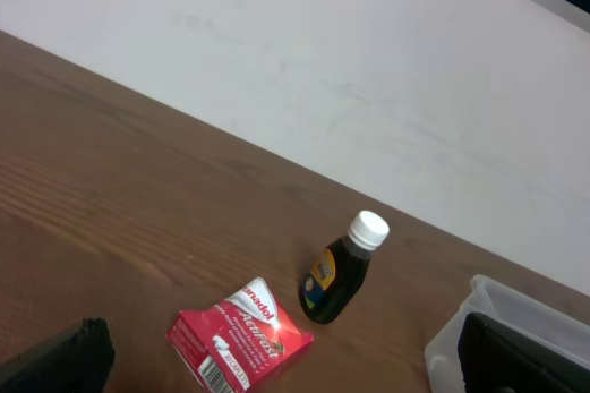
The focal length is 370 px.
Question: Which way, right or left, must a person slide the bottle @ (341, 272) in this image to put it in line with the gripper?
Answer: left

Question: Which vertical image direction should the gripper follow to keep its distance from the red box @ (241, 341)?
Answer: up

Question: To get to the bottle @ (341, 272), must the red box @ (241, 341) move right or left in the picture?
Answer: right

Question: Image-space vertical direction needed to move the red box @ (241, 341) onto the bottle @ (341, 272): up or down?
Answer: up

